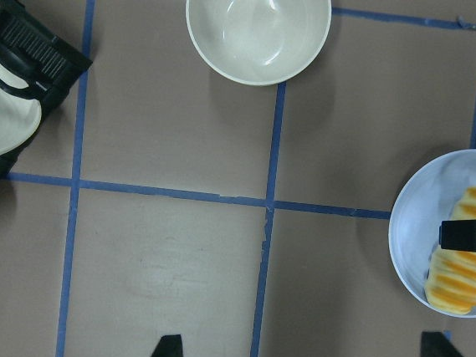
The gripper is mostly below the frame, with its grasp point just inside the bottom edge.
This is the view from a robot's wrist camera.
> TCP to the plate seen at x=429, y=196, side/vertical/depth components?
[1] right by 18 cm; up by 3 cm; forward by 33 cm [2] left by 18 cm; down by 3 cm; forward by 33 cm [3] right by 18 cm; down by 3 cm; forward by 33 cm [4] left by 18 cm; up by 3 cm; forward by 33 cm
[1]
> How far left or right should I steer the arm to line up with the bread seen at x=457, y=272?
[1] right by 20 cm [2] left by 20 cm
[1]
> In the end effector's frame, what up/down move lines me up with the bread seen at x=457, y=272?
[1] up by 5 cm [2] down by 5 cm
[2]
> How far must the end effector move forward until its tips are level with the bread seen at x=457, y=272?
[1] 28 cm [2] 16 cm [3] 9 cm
[1]
